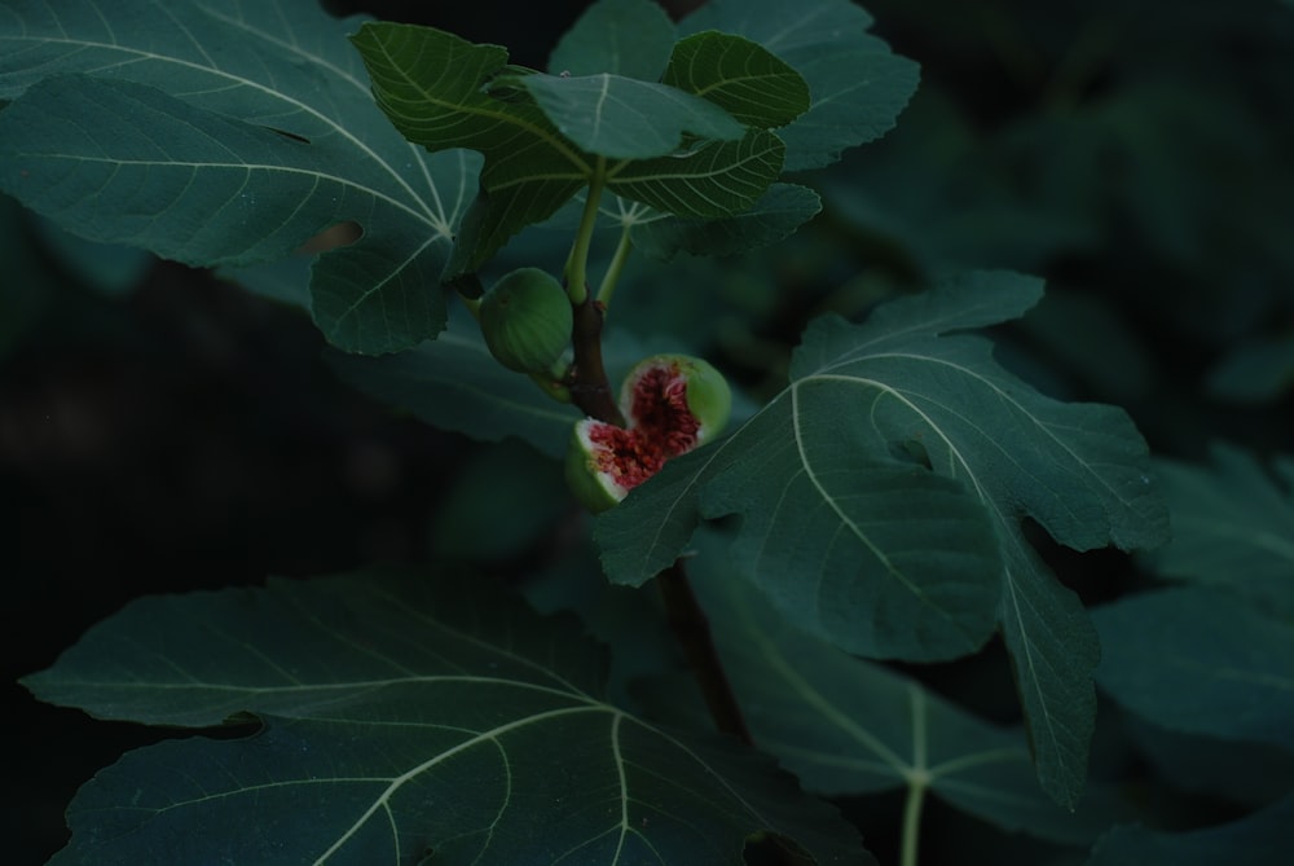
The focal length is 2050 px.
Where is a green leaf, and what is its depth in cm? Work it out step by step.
Location: (918, 518)
Opposite edges: (669, 464), (1158, 541)
Size in the image = √((1158 − 669)² + (541 − 464)²) = 495 px
Actual size ≈ 18.0 cm
Depth = focal length × actual size ÷ size in the image = 2050 × 18.0 ÷ 495 = 74.5 cm
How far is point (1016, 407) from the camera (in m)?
0.791
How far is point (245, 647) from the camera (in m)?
0.870
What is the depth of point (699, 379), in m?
0.833
